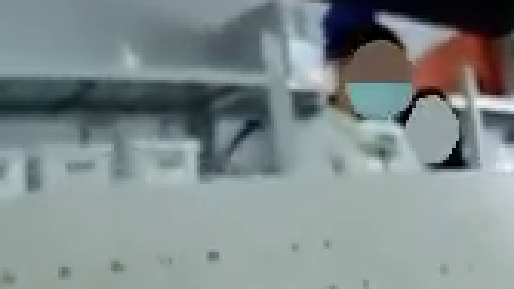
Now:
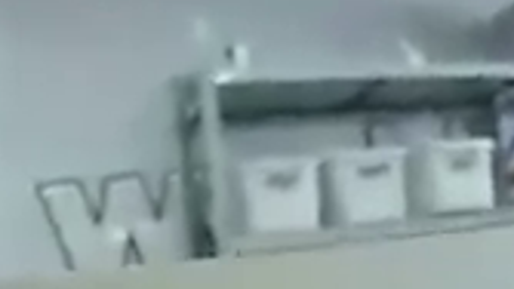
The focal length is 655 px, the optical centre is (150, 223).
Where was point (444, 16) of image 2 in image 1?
[171, 25]
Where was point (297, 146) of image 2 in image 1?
[11, 140]
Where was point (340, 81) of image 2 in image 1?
[55, 80]
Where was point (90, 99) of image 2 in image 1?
out of view
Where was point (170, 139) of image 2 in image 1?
out of view
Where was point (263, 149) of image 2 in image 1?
out of view
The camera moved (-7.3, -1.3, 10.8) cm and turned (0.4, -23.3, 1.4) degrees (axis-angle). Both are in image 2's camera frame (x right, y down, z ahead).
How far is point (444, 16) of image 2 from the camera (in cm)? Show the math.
Same point in image 1: (171, 25)
Lens distortion: too large to triangulate
Depth by eye: about 286.0 cm
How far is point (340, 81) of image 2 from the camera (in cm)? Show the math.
Same point in image 1: (55, 80)
Lens distortion: too large to triangulate
Depth by eye: about 224.6 cm
